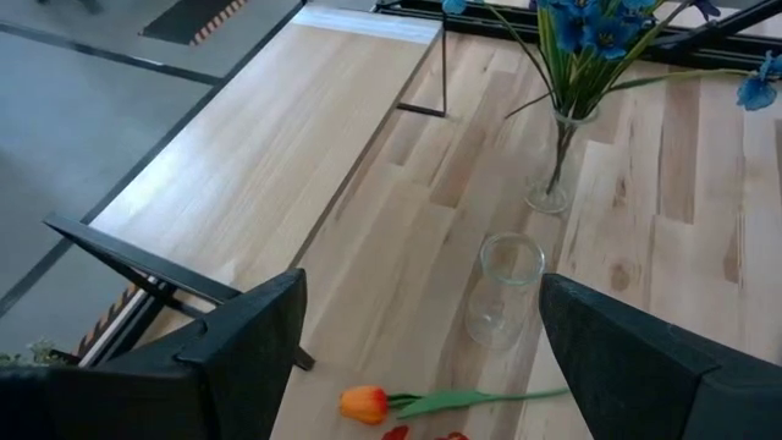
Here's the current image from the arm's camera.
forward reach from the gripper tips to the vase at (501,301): 27.9 centimetres
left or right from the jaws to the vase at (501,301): right
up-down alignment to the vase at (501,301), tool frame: 17.0 centimetres down
